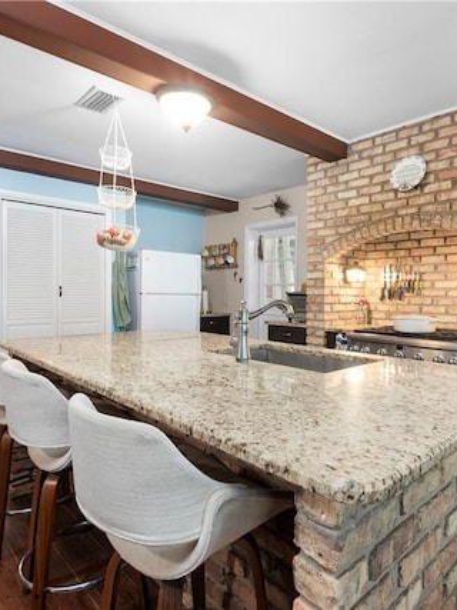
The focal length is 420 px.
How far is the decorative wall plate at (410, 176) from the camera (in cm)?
307.6
